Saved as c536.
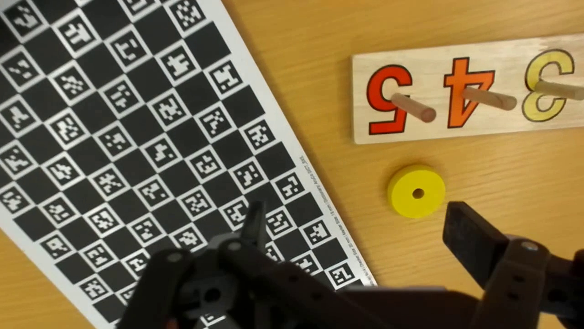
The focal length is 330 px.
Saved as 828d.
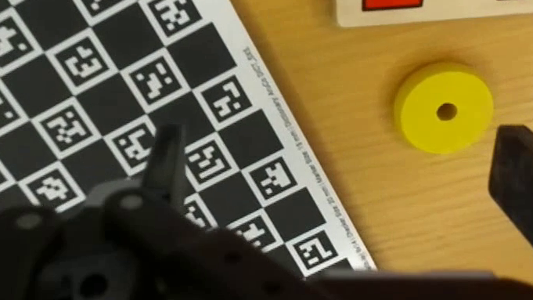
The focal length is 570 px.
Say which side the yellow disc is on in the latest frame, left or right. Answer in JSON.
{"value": "right"}
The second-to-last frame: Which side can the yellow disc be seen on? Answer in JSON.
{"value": "right"}
